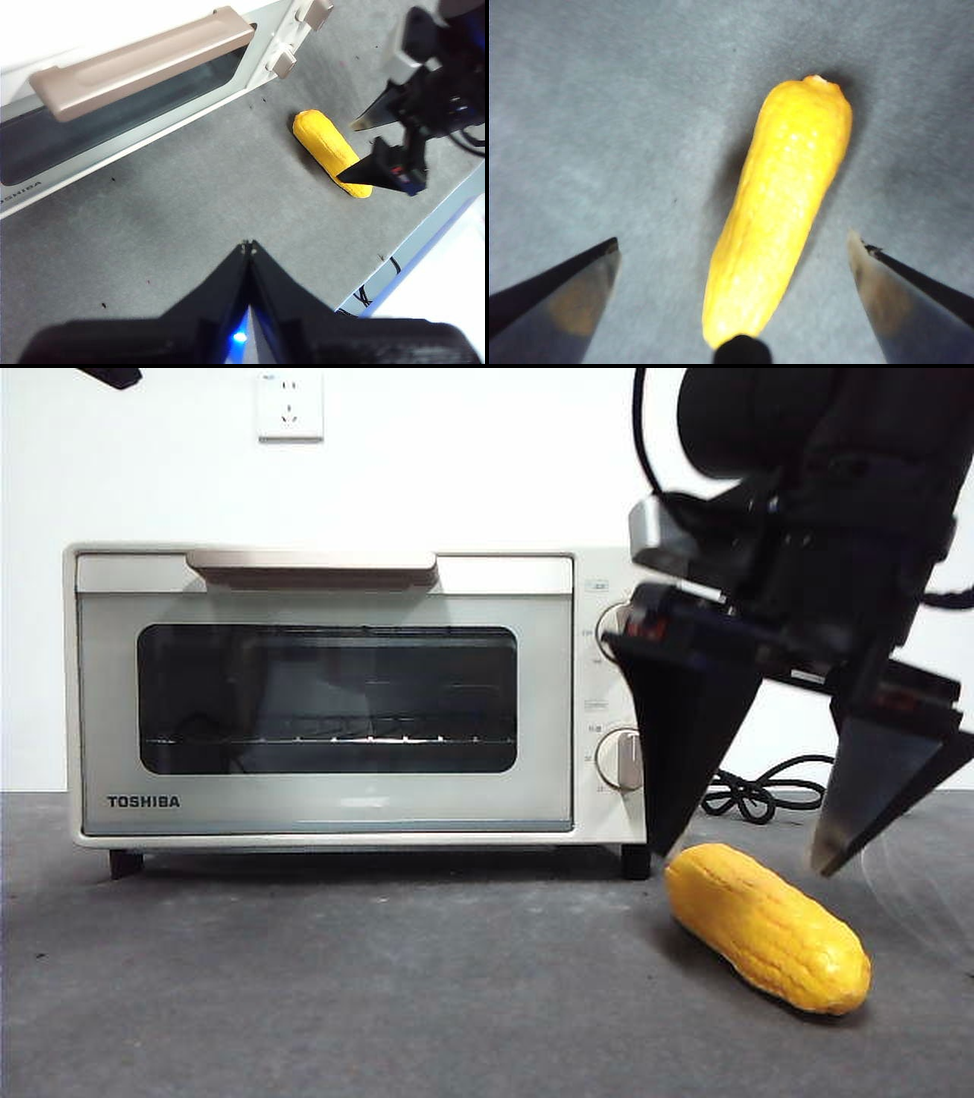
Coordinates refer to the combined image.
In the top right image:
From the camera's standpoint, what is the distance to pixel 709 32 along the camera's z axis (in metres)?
0.171

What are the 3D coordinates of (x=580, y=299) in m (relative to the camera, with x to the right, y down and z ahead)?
(-0.046, 0.035, 0.101)

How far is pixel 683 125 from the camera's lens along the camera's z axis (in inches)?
6.99

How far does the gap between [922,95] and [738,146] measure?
0.089 meters

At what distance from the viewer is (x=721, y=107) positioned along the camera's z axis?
0.569 feet

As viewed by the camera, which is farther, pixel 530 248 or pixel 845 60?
pixel 530 248

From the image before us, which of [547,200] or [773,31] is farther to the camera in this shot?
[547,200]

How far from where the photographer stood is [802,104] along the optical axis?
132 millimetres

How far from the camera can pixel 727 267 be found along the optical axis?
0.466ft

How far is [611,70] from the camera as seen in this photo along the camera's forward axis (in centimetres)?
18.1

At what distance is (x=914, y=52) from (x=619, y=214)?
0.552 feet

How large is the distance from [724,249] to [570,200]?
10.1cm

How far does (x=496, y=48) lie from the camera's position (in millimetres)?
190

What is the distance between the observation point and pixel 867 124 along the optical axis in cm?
16.3

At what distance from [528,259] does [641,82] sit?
0.123m

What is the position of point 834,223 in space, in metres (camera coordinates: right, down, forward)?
(0.048, 0.021, 0.171)

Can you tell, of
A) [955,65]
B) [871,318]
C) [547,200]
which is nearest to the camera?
[871,318]

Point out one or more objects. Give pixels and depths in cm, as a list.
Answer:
- corn [781, 204]: 13.5 cm
